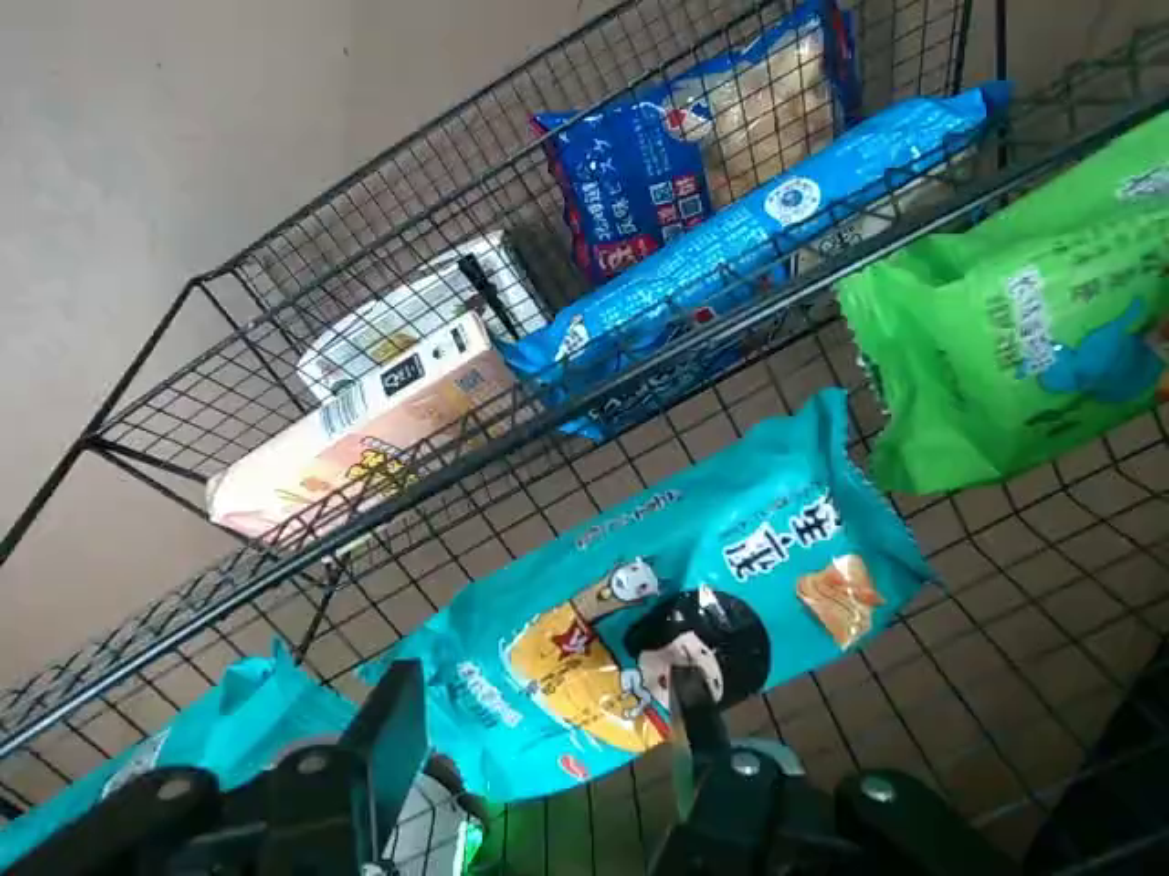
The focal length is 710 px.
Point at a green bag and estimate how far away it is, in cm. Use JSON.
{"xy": [1023, 347], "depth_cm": 12.1}
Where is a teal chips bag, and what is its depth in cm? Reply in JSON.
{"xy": [676, 586], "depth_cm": 14.1}
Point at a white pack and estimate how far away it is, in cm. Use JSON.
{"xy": [393, 373], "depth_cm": 31.9}
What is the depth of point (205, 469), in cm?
54.0
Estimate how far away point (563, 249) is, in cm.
48.2
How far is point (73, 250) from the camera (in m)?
0.47
